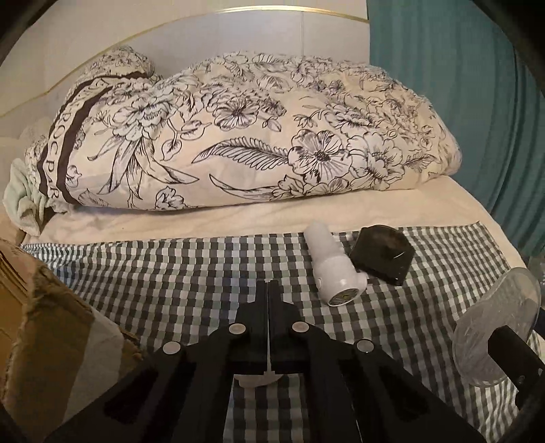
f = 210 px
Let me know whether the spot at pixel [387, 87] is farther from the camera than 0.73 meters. no
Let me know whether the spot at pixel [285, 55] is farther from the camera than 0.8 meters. no
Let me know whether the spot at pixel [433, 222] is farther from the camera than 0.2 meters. yes
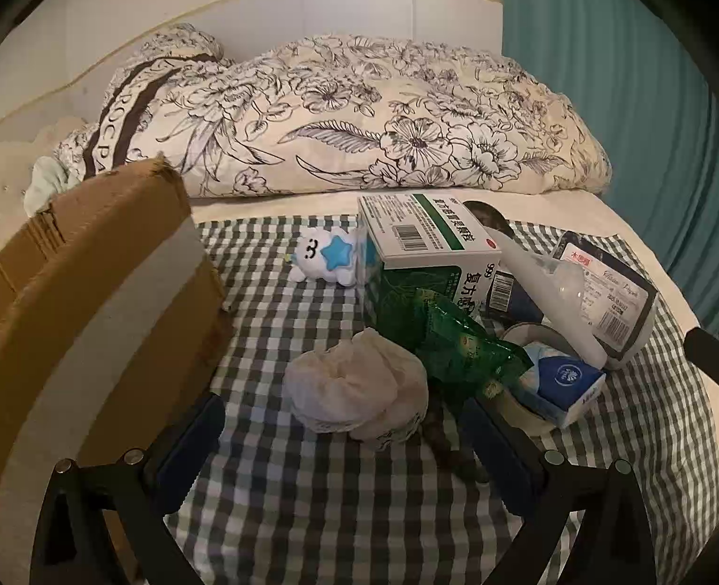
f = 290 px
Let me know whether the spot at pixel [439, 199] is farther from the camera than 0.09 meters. yes
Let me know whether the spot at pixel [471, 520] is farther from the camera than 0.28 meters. no
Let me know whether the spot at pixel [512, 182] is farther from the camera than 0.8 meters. no
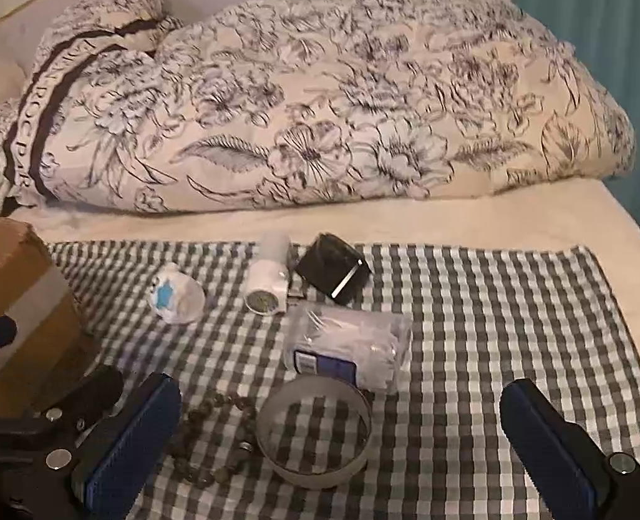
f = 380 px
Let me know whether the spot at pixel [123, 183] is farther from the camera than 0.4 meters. yes
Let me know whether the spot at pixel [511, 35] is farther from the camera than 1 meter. no
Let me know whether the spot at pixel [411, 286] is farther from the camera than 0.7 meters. no
